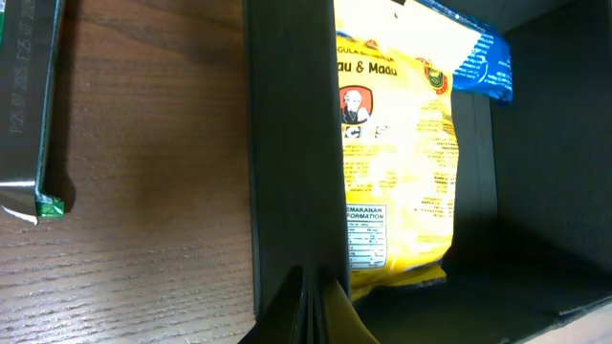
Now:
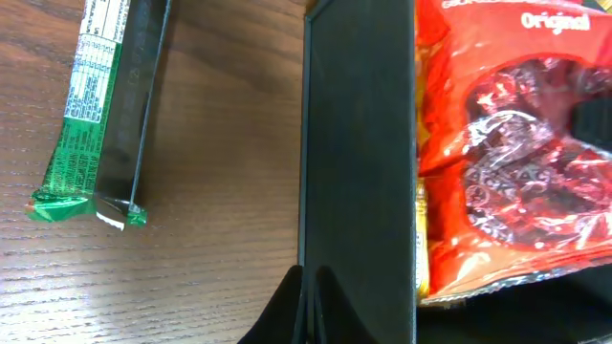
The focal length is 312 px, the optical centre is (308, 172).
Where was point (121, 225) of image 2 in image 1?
[34, 219]
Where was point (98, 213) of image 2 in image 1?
[4, 207]
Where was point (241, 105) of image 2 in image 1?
[174, 80]
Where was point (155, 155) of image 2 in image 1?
[74, 140]
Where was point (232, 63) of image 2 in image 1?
[160, 34]
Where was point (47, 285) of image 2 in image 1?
out of view
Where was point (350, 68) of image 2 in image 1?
[281, 24]
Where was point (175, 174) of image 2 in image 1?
[100, 160]
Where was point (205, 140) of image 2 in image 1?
[133, 121]
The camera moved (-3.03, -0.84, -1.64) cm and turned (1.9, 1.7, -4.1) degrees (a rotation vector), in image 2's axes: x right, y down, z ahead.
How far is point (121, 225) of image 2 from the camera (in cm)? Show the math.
In image 1: (34, 219)
Lens distortion: small
Without the rotation = (34, 219) rotated by (-1.9, -1.7, 4.1) degrees = (13, 210)
Shift in x = 13 - 121 = -108 px
Pixels from centre = 13 - 308 = -295 px
Depth = (focal length * move right - pixels from centre * move ahead) / shift = (312 * (-3.03) - (-295) * (-1.64)) / (-108) = (-945.36 - 483.8) / (-108) = -1429.16 / (-108) = 13.2 cm
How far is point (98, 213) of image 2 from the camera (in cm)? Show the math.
In image 1: (4, 207)
Lens distortion: small
Without the rotation = (4, 207) rotated by (-1.9, -1.7, 4.1) degrees = (-18, 196)
Shift in x = -18 - 98 = -116 px
Pixels from centre = -18 - 308 = -326 px
Depth = (focal length * move right - pixels from centre * move ahead) / shift = (312 * (-3.03) - (-326) * (-1.64)) / (-116) = (-945.36 - 534.64) / (-116) = -1480 / (-116) = 12.8 cm
